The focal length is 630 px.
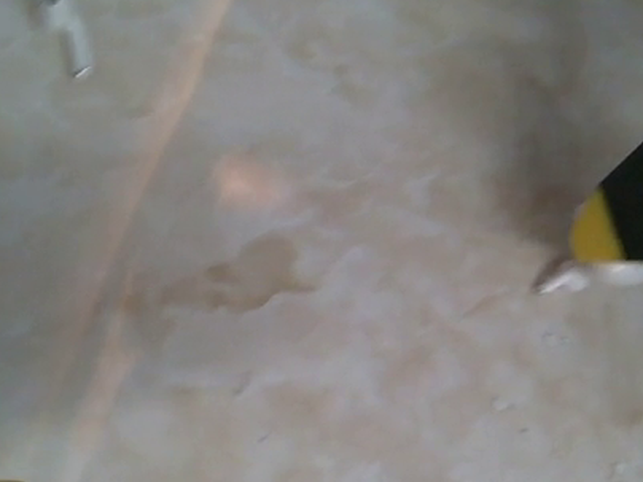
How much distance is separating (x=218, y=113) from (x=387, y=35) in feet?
0.364

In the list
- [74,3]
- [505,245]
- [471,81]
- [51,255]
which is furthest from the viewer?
[471,81]

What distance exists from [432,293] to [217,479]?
128mm

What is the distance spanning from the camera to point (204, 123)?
0.839 ft

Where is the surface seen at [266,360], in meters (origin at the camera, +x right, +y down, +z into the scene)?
(-0.021, 0.045, 0.235)

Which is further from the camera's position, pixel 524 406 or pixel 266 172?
pixel 524 406

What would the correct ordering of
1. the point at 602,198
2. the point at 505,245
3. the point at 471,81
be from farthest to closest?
the point at 471,81
the point at 505,245
the point at 602,198

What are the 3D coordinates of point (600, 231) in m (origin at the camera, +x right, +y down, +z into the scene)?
(0.122, -0.004, 0.275)

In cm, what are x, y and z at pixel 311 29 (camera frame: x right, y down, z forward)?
(-0.5, -9.8, 30.0)

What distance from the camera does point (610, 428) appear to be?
31.3cm

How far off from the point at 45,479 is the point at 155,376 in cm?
4.7

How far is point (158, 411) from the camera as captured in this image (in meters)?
0.209

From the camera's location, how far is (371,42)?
1.041 ft

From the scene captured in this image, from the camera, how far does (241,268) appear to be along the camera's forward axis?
0.242 m

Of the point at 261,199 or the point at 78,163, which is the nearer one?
the point at 78,163

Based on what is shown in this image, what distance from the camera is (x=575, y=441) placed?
29.8cm

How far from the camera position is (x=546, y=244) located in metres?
0.333

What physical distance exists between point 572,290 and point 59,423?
0.258 m

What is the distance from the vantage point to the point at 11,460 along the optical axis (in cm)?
18.3

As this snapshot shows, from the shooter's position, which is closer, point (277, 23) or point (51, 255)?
point (51, 255)

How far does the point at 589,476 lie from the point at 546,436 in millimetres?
32

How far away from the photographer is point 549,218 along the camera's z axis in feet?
1.120

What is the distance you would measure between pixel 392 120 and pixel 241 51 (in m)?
0.079
